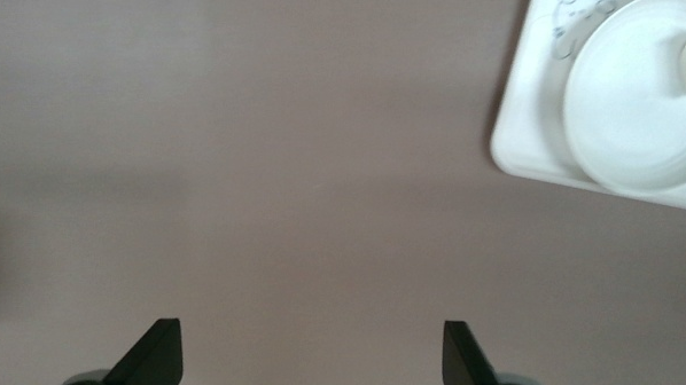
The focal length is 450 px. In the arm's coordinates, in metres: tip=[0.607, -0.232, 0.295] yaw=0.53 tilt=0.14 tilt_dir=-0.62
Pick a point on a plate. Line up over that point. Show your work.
Plate: at (623, 105)
Going straight down, the gripper lands at: (313, 177)
Offset right in the picture ≈ 0.324 m
Offset up in the picture ≈ 0.066 m
Picture right, in the arm's axes = (cos(yaw), sin(yaw)) = (cos(0.53), sin(0.53)) = (0.863, 0.506)
Picture up, in the arm's axes = (-sin(yaw), cos(yaw)) = (-0.506, 0.863)
Move = offset right × picture right + offset up × picture up = 0.324 × (0.863, 0.506) + 0.066 × (-0.506, 0.863) = (0.246, 0.221) m
Goal = tip + move = (0.607, -0.232) + (0.246, 0.221) = (0.853, -0.011) m
Distance to move = √(0.246² + 0.221²) = 0.331 m
Lined up already (within 0.02 m)? 0.331 ≥ 0.02, so no
